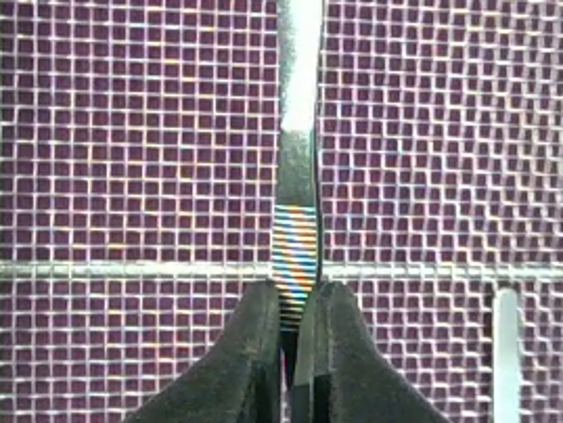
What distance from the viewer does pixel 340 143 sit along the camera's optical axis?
0.258 m

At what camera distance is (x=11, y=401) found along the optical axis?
0.254 meters

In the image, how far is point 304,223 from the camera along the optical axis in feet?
0.462

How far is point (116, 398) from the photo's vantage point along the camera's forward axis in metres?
0.258

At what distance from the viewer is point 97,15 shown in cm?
24.4

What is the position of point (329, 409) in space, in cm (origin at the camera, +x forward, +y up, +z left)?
(8.8, -2.1, -0.5)

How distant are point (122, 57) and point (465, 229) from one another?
12.0 cm

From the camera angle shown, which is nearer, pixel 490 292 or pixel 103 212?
pixel 103 212

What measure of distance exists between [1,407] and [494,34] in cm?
19.1

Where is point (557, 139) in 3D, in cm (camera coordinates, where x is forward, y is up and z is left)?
(26.7, 2.4, -9.2)

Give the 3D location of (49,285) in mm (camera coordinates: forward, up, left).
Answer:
(251, -22, 69)

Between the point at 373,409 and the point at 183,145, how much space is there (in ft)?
0.563

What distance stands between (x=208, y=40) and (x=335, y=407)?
0.178m

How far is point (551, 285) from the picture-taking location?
27.3 centimetres

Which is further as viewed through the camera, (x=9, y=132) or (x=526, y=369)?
(x=526, y=369)

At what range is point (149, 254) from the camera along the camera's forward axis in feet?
0.833

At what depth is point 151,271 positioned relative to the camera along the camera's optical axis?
0.833 feet

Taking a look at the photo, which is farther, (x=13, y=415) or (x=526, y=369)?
(x=526, y=369)

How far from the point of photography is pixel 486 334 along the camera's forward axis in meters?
0.272

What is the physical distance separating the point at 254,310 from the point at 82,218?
13.5 cm

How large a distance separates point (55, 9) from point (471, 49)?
5.03 inches
